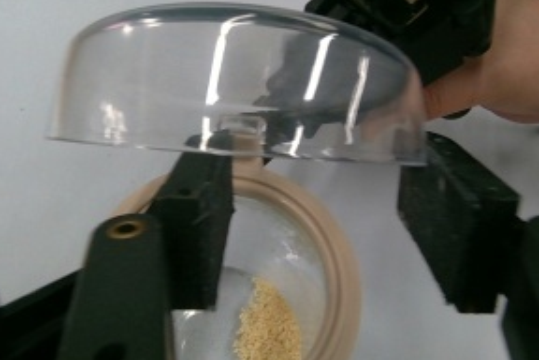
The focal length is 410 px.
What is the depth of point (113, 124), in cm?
8.5
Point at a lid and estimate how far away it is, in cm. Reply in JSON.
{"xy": [188, 72], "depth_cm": 6.8}
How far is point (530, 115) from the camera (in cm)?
20.0
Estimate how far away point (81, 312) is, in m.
0.055
